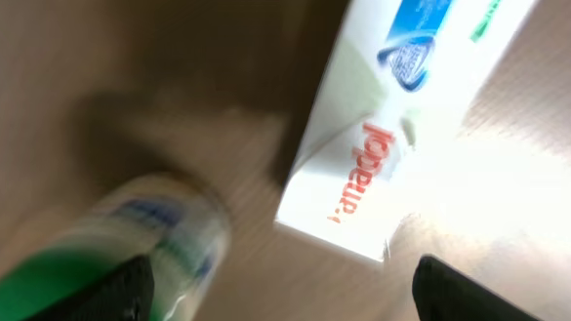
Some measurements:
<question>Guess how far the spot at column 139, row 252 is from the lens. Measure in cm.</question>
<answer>It's 11.3 cm away.</answer>
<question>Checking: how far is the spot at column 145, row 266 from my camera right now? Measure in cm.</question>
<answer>Roughly 9.1 cm from the viewpoint.</answer>
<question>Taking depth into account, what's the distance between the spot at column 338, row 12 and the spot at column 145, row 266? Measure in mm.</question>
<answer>I'd say 106 mm.</answer>
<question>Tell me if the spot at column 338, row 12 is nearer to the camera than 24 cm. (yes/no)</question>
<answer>yes</answer>
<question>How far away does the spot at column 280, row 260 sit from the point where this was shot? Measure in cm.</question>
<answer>Somewhere near 16.6 cm.</answer>
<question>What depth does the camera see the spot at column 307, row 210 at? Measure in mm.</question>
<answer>The spot at column 307, row 210 sits about 120 mm away.</answer>
